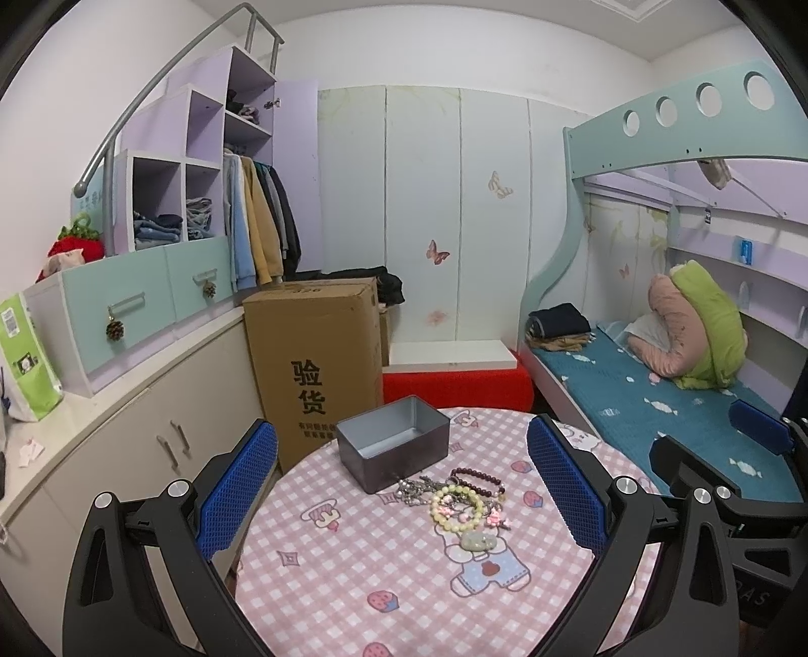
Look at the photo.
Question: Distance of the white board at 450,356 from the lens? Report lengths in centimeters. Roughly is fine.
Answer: 158

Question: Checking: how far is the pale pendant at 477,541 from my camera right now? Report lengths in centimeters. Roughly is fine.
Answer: 29

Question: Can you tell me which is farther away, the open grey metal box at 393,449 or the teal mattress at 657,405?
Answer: teal mattress

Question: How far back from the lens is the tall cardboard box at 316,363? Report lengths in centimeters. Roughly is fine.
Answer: 105

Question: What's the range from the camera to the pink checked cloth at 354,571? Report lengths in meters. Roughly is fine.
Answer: 0.27

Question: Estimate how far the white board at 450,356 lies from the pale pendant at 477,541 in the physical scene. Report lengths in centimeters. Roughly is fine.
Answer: 130

